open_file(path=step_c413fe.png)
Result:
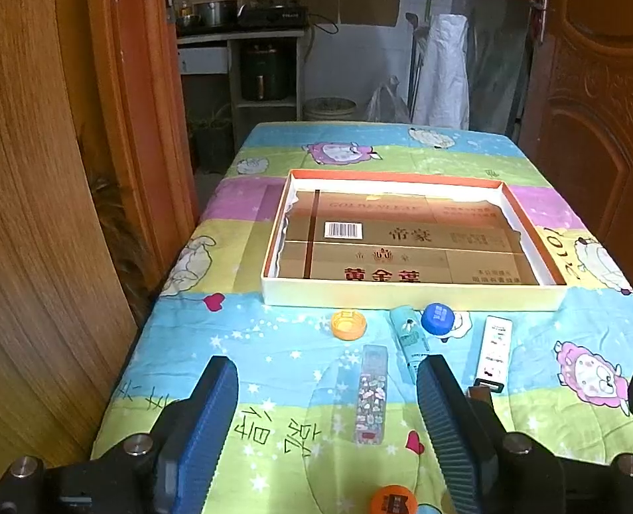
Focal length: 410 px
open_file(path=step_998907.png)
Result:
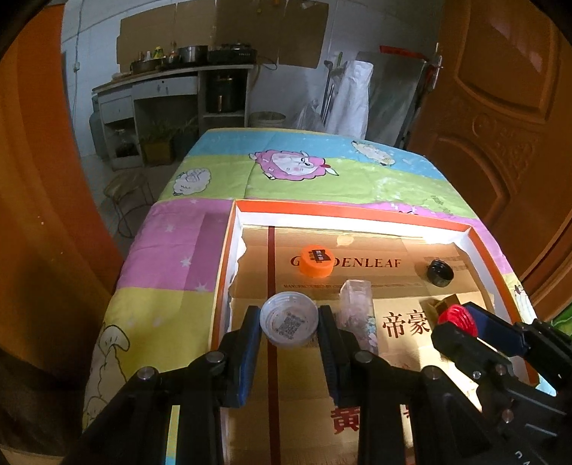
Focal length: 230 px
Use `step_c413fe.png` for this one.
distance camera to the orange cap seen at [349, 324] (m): 0.351
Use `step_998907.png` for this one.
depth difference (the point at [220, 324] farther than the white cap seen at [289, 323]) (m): 0.028
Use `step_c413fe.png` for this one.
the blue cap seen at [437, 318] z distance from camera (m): 0.350
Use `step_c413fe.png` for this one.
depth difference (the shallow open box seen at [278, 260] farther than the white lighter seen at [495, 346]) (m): 0.108
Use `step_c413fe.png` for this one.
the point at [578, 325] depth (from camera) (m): 0.348
